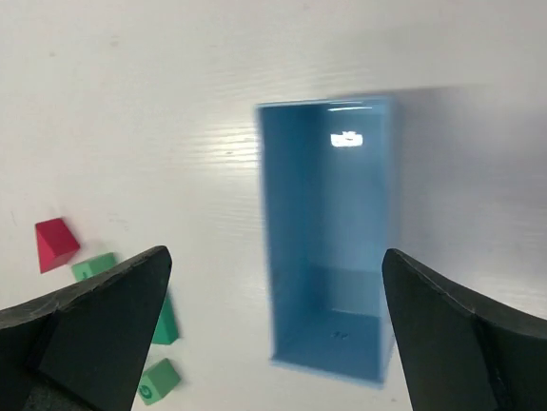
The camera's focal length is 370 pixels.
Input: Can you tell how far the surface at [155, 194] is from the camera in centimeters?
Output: 35.2 centimetres
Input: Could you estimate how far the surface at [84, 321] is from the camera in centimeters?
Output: 9.1 centimetres
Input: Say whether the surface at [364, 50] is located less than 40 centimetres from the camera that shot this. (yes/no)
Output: yes
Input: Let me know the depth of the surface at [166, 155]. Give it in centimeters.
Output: 33.5 centimetres
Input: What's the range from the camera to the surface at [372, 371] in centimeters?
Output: 22.6 centimetres
